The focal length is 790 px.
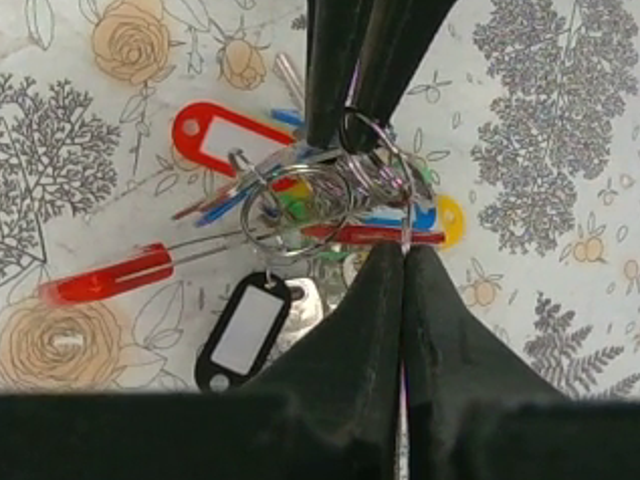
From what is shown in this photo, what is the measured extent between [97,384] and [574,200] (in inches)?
8.20

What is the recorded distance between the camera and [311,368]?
0.089m

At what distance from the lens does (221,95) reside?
0.291 m

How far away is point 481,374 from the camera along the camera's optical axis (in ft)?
0.282

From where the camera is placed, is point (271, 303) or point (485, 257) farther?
point (485, 257)

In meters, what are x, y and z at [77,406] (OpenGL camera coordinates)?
(-0.010, -0.007, -0.037)

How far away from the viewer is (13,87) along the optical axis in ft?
0.881

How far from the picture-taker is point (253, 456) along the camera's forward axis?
3.4 cm

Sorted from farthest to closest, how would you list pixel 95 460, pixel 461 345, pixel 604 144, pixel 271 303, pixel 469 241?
pixel 604 144, pixel 469 241, pixel 271 303, pixel 461 345, pixel 95 460

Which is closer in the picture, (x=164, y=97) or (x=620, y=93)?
(x=164, y=97)

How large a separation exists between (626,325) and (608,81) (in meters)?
0.113

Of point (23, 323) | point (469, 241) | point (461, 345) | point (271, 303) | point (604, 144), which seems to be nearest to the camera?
point (461, 345)

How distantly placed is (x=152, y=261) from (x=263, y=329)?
4.6cm

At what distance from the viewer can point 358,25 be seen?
0.421 feet

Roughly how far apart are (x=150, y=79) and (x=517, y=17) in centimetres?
15.9

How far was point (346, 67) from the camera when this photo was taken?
13.5cm

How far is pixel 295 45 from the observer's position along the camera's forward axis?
0.982 ft

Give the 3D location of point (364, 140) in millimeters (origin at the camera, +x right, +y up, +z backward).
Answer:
(8, 19, -148)

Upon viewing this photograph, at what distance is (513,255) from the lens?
33.4 centimetres

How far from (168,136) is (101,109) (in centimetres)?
2.4

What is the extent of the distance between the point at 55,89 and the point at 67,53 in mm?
13

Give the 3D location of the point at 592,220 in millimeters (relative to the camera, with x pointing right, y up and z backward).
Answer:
(123, 8, -348)

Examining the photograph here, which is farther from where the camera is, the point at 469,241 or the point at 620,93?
the point at 620,93
